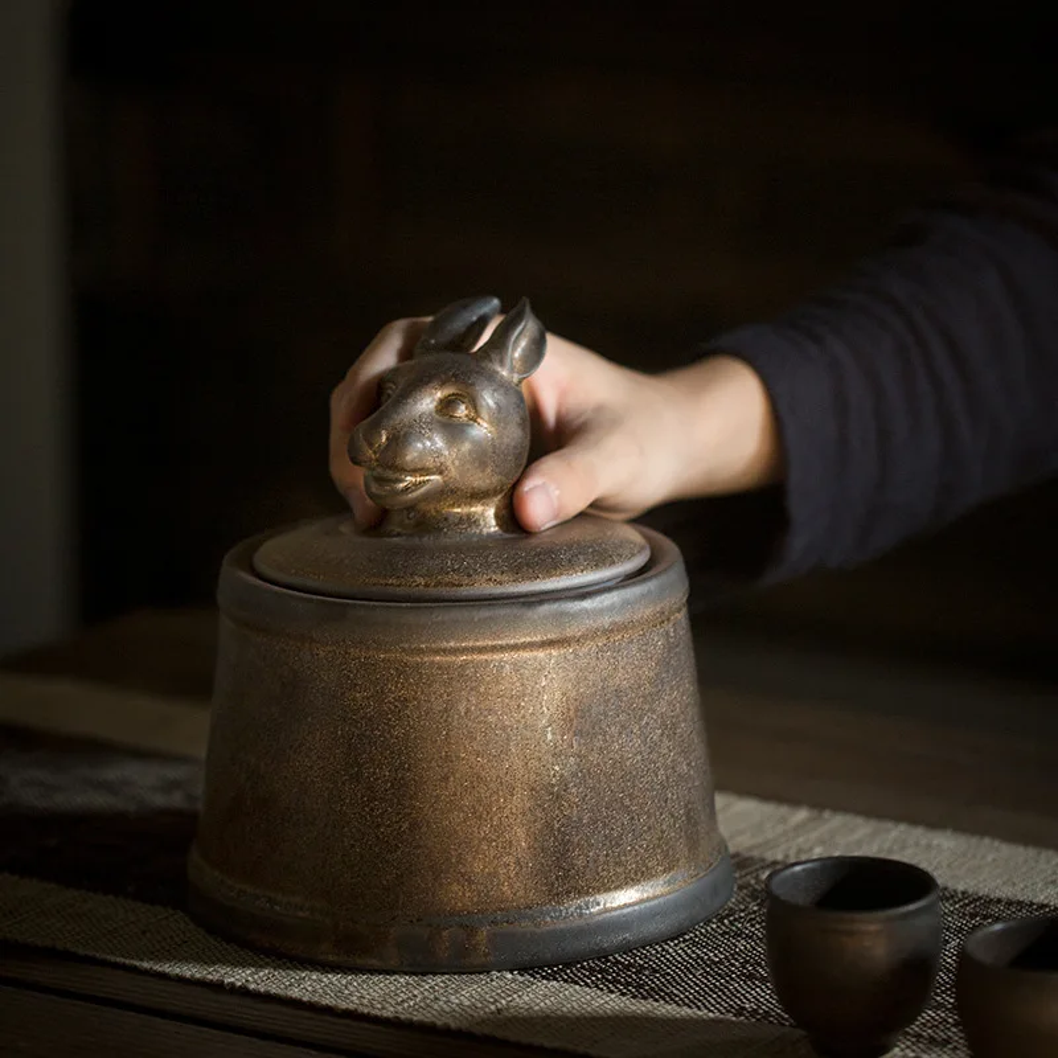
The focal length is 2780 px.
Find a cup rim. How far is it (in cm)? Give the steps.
Pixel: (853, 913)
Edge pixels: (766, 886), (939, 892)
Apparent size = sqrt((939 - 766)**2 + (892 - 886)**2) = 173 px
Physical size ~ 5.7 cm
Distance = focal length * physical size / apparent size = 2780 * 5.7 / 173 = 91.6 cm
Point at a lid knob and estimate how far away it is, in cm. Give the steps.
Pixel: (452, 425)
Edge pixels: (410, 533), (497, 300)
Apparent size = sqrt((497 - 410)**2 + (533 - 300)**2) = 249 px
Physical size ~ 9.4 cm
Distance = focal length * physical size / apparent size = 2780 * 9.4 / 249 = 104.9 cm
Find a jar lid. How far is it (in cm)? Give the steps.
Pixel: (452, 483)
Edge pixels: (386, 597), (540, 324)
Apparent size = sqrt((540 - 386)**2 + (597 - 324)**2) = 313 px
Physical size ~ 11.8 cm
Distance = focal length * physical size / apparent size = 2780 * 11.8 / 313 = 104.8 cm
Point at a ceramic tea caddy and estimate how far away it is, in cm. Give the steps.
Pixel: (454, 705)
Edge pixels: (454, 970), (459, 303)
Apparent size = sqrt((459 - 454)**2 + (970 - 303)**2) = 667 px
Physical size ~ 24.6 cm
Distance = focal length * physical size / apparent size = 2780 * 24.6 / 667 = 102.5 cm
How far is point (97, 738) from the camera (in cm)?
131.9
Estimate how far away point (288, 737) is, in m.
1.03
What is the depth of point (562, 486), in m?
1.08
